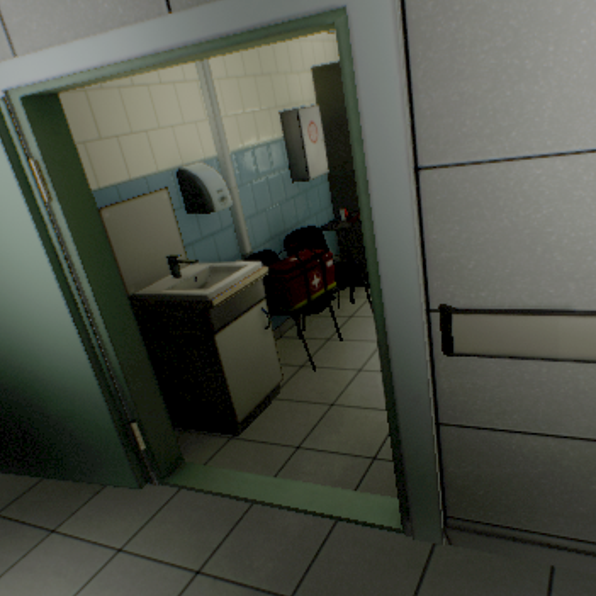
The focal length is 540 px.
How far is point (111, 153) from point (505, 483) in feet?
9.17

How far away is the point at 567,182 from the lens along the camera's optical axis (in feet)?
5.22

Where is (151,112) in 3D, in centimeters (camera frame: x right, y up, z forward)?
(-90, 113, 367)

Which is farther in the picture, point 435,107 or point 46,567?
point 46,567

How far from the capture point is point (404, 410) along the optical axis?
2.11m

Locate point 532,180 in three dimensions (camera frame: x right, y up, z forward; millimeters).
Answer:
(707, 341, 1637)

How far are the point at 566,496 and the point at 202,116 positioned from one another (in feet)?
11.2

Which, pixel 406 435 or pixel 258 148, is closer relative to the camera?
pixel 406 435

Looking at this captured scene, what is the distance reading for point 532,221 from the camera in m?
1.68

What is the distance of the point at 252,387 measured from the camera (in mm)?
3561

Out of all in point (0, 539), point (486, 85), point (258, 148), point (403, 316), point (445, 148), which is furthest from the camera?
point (258, 148)

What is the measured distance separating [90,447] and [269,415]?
1134 mm

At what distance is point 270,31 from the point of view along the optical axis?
186 cm

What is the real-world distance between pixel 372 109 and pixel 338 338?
10.0ft

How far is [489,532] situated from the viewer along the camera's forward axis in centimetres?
217

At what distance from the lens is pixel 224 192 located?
394 cm

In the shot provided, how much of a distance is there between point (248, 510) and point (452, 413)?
4.31 feet

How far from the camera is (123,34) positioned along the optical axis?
2.11 m

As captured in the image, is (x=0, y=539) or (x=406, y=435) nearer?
(x=406, y=435)

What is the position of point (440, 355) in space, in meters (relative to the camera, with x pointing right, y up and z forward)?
(0.54, -0.22, 1.99)

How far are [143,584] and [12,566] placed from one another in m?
0.80

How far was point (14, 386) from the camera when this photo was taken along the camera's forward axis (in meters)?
3.14

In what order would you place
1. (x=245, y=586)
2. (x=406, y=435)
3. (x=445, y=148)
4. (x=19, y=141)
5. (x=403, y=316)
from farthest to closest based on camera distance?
1. (x=19, y=141)
2. (x=245, y=586)
3. (x=406, y=435)
4. (x=403, y=316)
5. (x=445, y=148)
